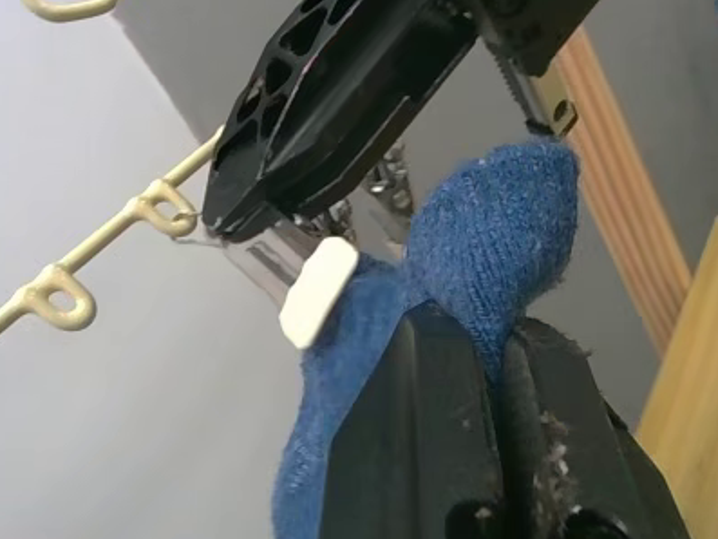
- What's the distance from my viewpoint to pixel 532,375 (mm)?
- 74 millimeters.
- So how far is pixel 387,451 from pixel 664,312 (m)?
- 0.456 meters.
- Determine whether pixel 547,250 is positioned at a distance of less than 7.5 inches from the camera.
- Yes.
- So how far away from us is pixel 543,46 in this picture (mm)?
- 140 millimeters.
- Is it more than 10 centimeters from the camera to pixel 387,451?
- No.
